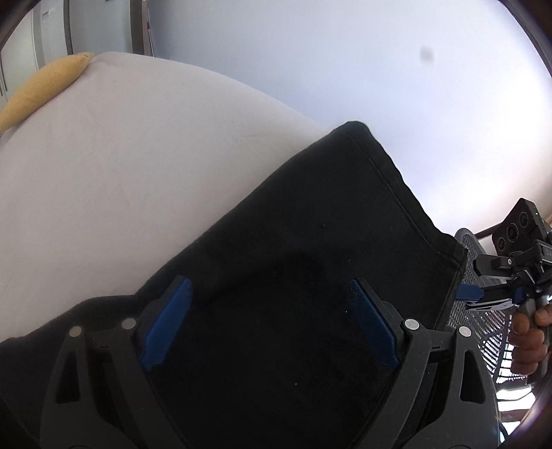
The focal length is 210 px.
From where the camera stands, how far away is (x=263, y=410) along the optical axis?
3.32 inches

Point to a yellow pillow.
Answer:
(45, 90)

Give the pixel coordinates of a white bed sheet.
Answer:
(121, 166)

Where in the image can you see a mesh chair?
(483, 328)

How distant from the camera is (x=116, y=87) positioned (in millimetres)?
195
